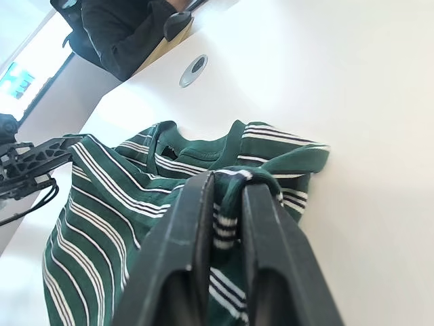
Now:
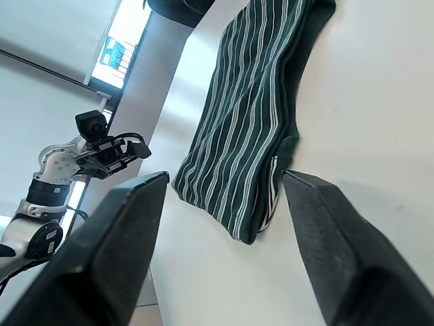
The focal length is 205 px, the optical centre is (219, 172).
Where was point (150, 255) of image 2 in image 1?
on the gripper
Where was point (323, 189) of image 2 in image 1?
on the gripper
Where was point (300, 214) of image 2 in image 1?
on the gripper
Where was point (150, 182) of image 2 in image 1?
on the gripper
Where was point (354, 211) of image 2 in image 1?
on the gripper
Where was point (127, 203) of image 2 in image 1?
on the gripper
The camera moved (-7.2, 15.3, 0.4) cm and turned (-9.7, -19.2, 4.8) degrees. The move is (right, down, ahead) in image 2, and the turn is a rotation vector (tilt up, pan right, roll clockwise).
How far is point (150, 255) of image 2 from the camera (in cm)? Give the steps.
In image 1: it moves with the camera, so can't triangulate
Depth by eye: about 8.0 cm
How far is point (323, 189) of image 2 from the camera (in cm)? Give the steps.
In image 1: it moves with the camera, so can't triangulate
Depth by eye: about 6.9 cm
